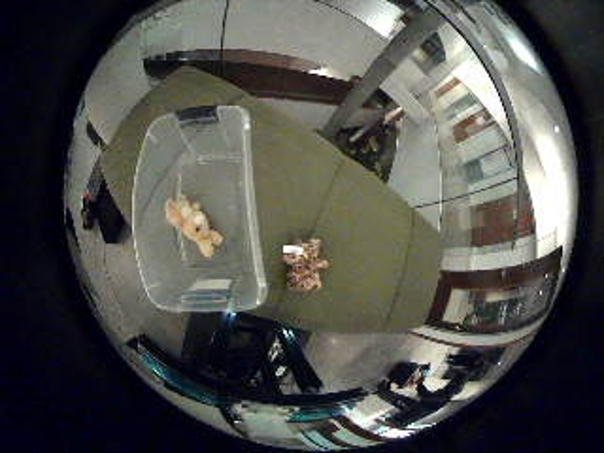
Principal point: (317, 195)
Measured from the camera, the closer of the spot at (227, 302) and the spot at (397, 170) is the spot at (227, 302).
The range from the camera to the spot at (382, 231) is 62.8 cm.
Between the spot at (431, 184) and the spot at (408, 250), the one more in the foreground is the spot at (408, 250).
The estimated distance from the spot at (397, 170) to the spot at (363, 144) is 177.3 cm.
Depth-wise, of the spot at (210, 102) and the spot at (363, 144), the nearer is the spot at (210, 102).
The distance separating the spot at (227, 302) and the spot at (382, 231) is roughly 64.2 cm.
